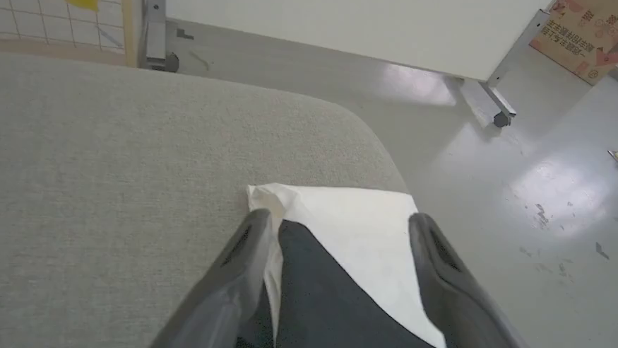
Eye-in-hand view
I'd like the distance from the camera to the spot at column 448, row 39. 115.3 cm
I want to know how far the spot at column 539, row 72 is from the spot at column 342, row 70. 138.1 cm
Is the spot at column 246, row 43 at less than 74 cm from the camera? No
